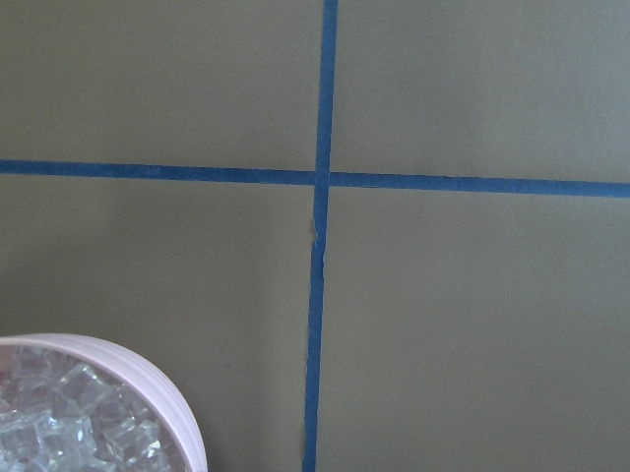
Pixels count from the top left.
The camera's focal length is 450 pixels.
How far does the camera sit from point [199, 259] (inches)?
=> I'd say 13.0 inches.
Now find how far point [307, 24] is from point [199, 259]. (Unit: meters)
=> Around 0.183 meters, point to point.
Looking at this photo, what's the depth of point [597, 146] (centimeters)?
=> 31.7 centimeters.
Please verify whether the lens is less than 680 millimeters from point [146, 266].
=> Yes
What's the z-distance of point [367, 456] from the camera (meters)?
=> Looks like 0.335 meters.
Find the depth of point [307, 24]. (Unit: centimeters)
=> The depth is 31.6 centimeters.
